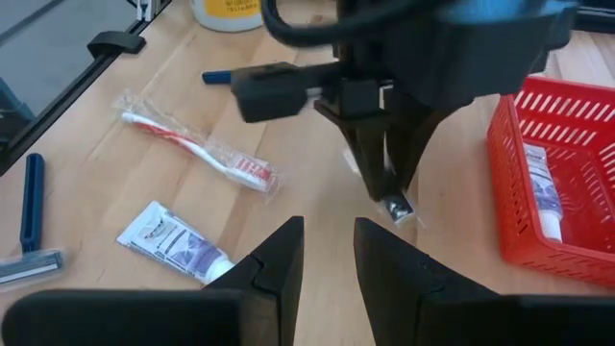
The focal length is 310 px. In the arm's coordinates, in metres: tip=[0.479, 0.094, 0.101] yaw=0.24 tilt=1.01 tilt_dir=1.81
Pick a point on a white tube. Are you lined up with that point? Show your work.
White tube: pixel (159, 234)
Going straight down, the gripper lands at: (321, 309)
Error right in the picture ≈ -0.112 m
Error up in the picture ≈ 0.045 m
Picture right, in the arm's axes = (cos(yaw), sin(yaw)) = (cos(0.24), sin(0.24)) = (0.971, 0.238)
Picture up, in the arm's axes = (-sin(yaw), cos(yaw)) = (-0.238, 0.971)
Move = error right × picture right + error up × picture up = -0.112 × (0.971, 0.238) + 0.045 × (-0.238, 0.971) = (-0.119, 0.017) m
New position = tip + move = (0.479, 0.094) + (-0.119, 0.017) = (0.360, 0.111) m
Length of the move = √((-0.119)² + 0.017²) = 0.120 m
Lined up (within 0.02 m)? 0.120 ≥ 0.02, so no
